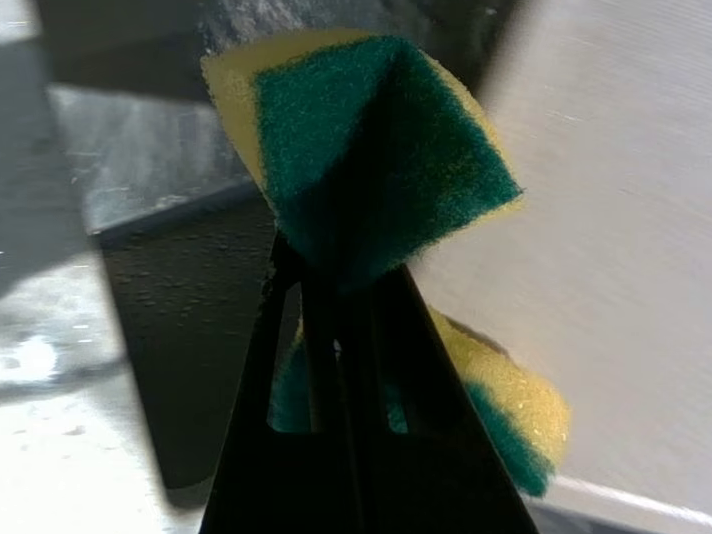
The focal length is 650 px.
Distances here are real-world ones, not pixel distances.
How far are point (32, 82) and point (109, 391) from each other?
0.089 meters

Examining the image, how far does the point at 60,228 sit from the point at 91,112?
0.222 m

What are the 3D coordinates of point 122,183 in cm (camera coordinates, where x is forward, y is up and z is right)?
(37.8, 5.1, -14.2)

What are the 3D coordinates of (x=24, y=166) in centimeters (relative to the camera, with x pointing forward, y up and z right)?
(14.5, 2.4, -7.9)

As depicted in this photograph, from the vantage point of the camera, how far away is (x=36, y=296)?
0.519 feet

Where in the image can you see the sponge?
[374, 140]

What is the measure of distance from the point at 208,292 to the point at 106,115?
0.120 metres

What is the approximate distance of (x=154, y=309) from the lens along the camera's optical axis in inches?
12.92

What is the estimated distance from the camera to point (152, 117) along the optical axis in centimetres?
37.6

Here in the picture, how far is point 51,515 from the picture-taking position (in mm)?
185

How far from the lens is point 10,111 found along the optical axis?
0.457 feet

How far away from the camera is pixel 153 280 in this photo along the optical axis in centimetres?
35.2

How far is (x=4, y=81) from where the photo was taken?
136mm

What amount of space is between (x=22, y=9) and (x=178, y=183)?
0.270 m

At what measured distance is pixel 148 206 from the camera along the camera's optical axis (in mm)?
392
